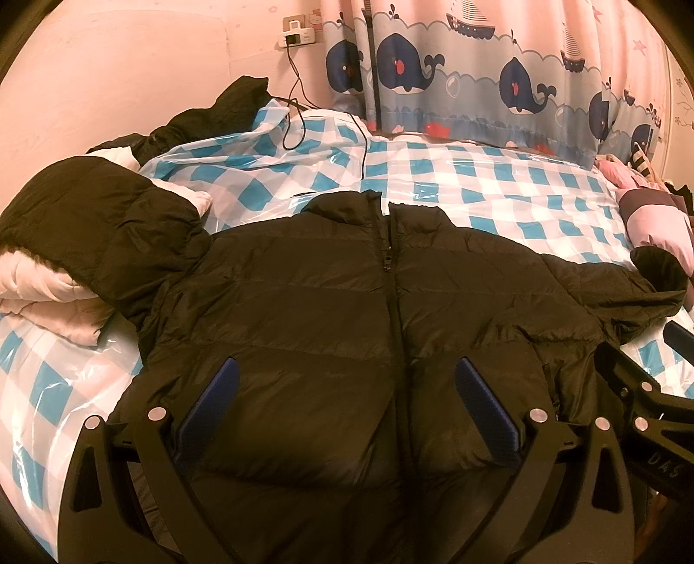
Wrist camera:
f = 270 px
The spot at pixel (246, 291) sits 25.5 centimeters from the camera.
In camera coordinates, the spot at pixel (415, 78) has a depth of 70.2 centimeters.
The spot at pixel (367, 290) and the spot at pixel (270, 244) differ in depth, and the closer of them is the spot at pixel (367, 290).
The spot at pixel (351, 239) lies at roughly 35.1 centimeters from the camera.
